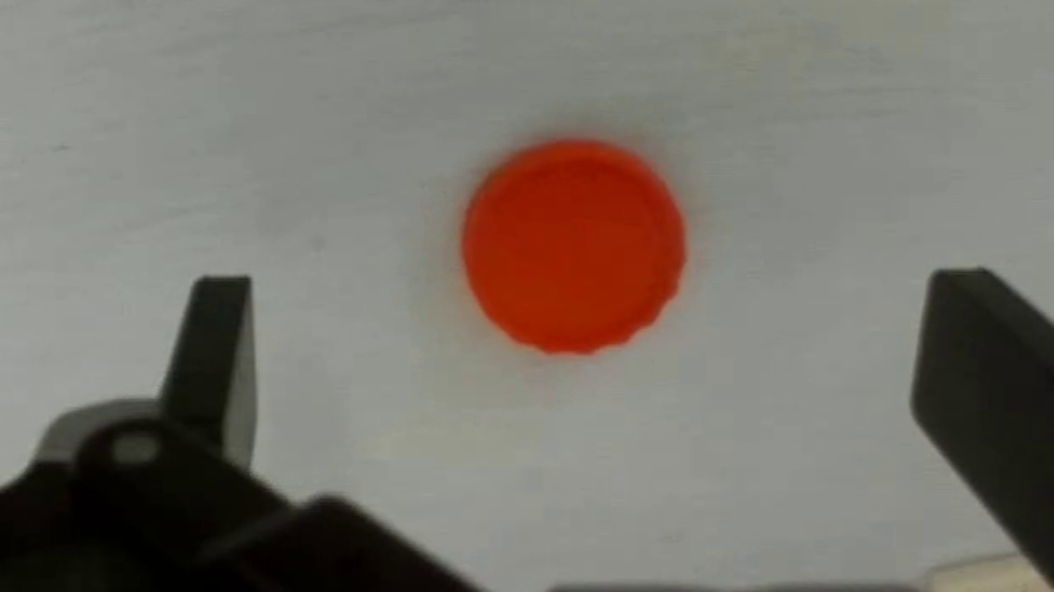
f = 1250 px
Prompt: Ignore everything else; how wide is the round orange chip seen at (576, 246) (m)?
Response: The round orange chip seen at (576, 246): about 0.033 metres.

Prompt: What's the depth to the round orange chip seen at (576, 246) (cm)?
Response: The depth is 18.3 centimetres.

